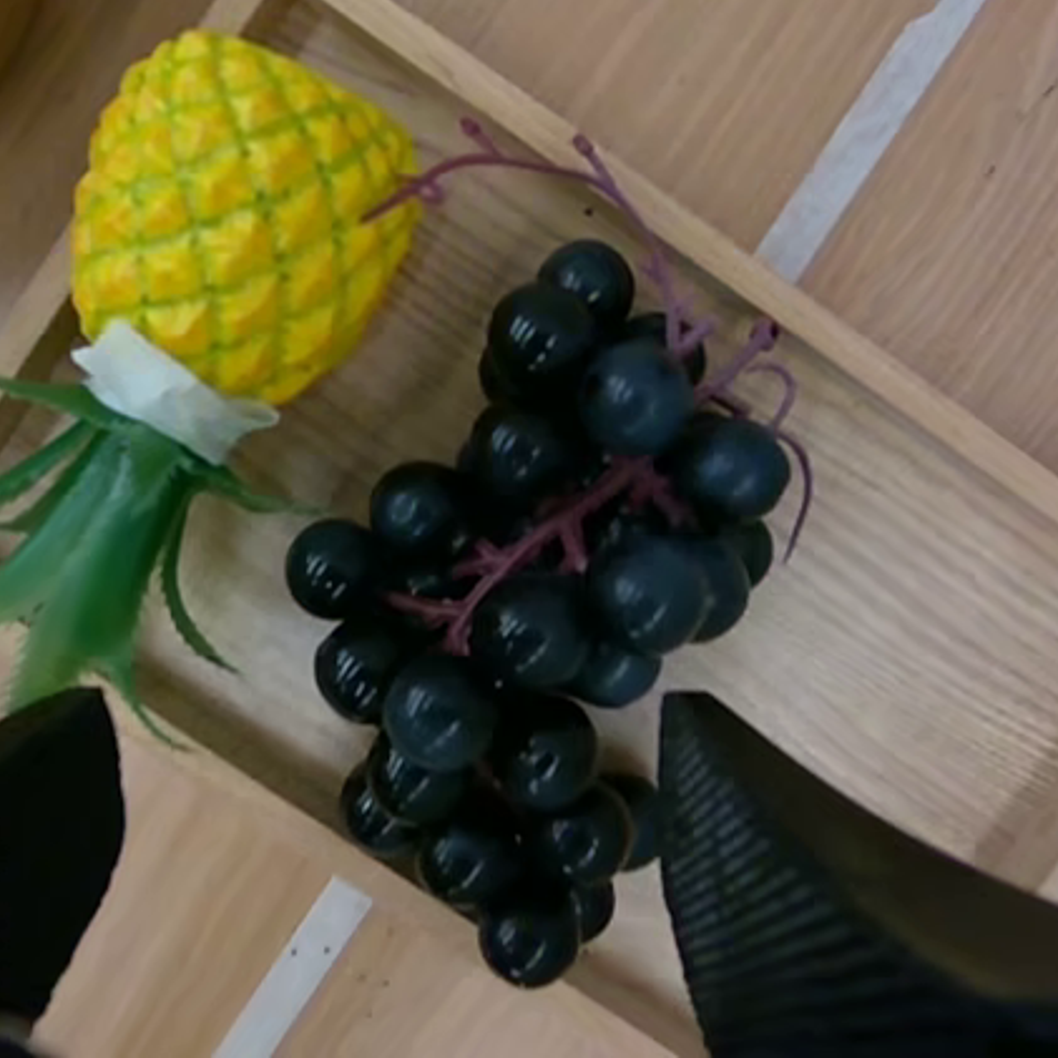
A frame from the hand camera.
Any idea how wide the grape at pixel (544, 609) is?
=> 2.0 cm.
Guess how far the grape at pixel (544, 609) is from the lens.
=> 17.2 cm.
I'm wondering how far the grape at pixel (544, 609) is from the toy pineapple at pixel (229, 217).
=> 8.5 cm.
